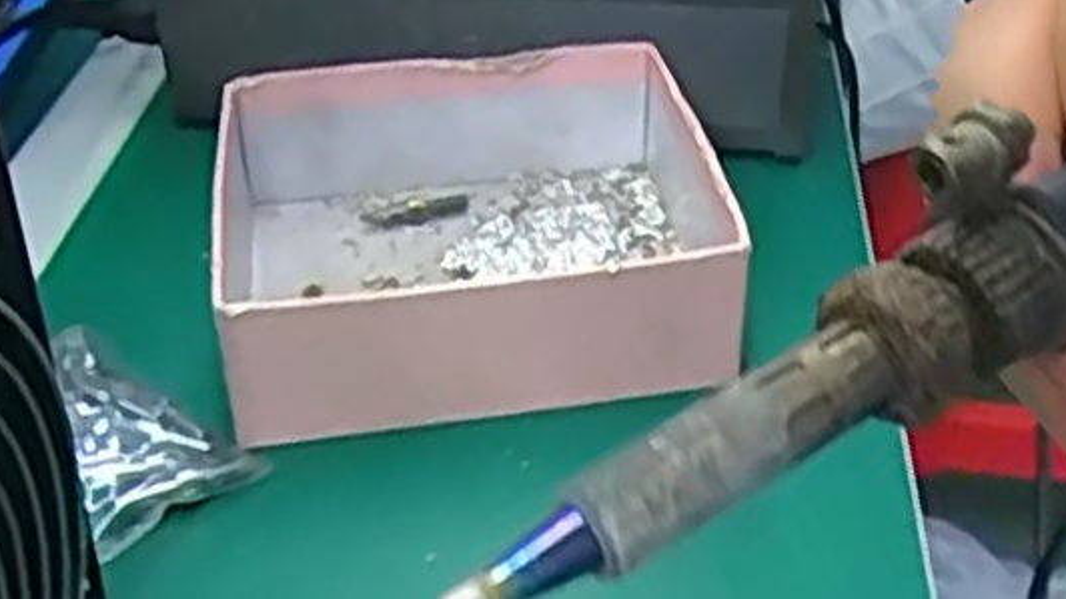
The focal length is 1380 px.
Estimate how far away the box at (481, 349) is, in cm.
47.3
